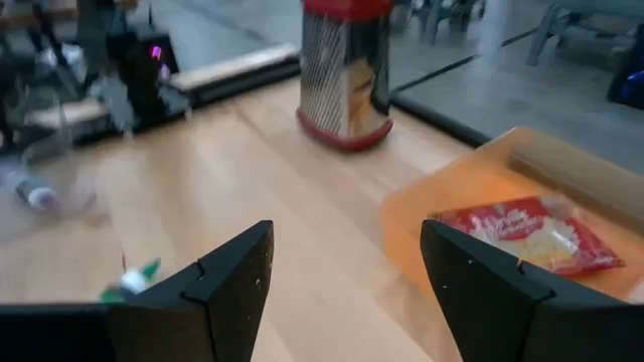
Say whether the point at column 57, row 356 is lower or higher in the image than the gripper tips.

Lower

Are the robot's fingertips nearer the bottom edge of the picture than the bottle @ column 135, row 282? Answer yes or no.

No

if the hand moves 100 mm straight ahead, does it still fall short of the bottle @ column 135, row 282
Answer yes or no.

Yes

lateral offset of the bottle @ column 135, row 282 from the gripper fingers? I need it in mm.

Left: 194 mm

